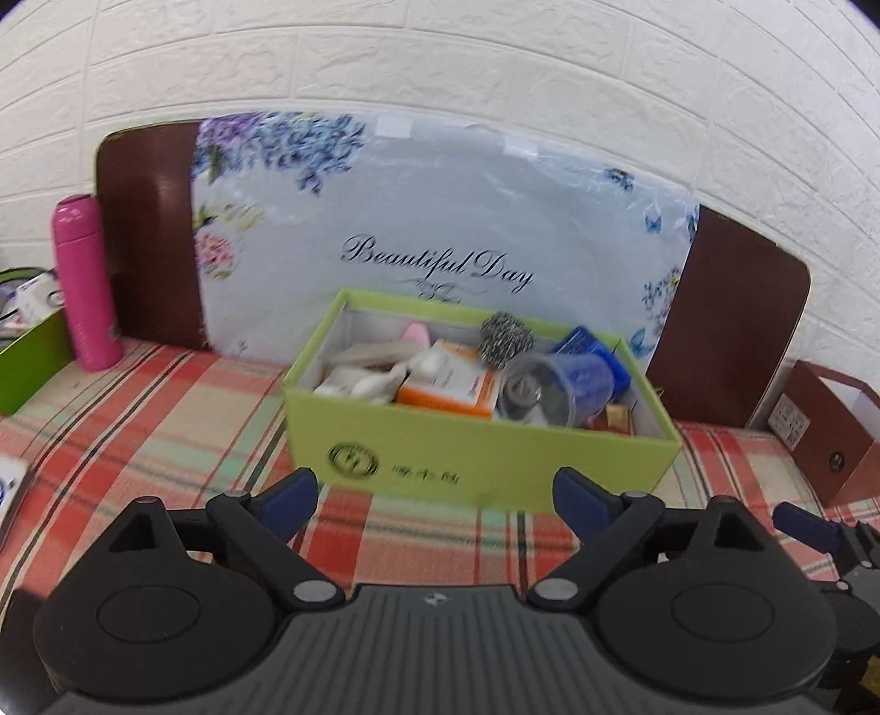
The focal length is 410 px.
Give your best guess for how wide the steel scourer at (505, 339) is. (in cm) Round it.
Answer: 5 centimetres
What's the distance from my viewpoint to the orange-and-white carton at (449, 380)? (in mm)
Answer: 302 millimetres
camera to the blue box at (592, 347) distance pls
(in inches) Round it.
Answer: 13 inches
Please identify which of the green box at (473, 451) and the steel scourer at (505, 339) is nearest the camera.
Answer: The green box
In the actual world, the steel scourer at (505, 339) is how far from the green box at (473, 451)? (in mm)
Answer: 109 millimetres
